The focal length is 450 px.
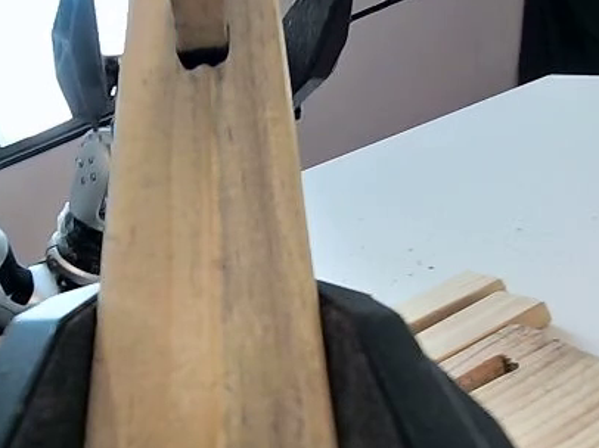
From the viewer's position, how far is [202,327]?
2.99 inches

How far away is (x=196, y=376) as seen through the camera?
0.072 metres

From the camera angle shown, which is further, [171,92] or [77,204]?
[77,204]

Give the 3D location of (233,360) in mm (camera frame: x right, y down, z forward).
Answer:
(-11, 23, 73)

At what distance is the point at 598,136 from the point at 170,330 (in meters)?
0.646

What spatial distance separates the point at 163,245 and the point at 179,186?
0.046 ft

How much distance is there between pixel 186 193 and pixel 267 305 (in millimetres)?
30

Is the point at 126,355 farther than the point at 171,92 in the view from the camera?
No

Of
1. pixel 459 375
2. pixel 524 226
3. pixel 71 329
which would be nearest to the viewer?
pixel 71 329

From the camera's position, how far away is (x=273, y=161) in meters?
0.095

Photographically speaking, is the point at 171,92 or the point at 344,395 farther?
the point at 171,92

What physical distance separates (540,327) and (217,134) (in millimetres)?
314

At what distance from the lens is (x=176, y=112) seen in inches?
3.93

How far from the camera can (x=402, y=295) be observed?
421 mm

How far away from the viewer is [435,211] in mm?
552

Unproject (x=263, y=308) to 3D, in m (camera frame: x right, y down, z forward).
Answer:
(-0.006, 0.015, 0.078)

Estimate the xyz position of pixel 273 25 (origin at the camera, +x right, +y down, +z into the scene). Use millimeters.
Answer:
(-7, -47, 112)

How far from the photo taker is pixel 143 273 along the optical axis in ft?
0.267

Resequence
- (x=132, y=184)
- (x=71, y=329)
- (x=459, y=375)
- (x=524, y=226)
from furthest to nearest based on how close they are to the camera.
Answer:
(x=524, y=226) → (x=459, y=375) → (x=132, y=184) → (x=71, y=329)

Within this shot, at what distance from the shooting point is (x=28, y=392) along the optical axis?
0.053 metres

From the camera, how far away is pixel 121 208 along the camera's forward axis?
90 mm

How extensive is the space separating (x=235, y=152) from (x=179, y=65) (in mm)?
29

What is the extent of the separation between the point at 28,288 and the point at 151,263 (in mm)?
352
